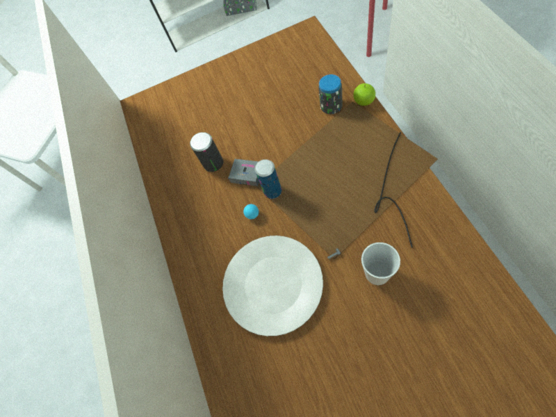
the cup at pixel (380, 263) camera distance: 97.9 centimetres
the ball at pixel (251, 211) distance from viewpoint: 106.4 centimetres
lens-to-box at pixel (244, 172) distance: 113.4 centimetres
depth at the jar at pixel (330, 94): 113.4 centimetres
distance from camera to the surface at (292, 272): 100.7 centimetres
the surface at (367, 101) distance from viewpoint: 116.7 centimetres
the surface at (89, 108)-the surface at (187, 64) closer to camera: the surface at (89, 108)
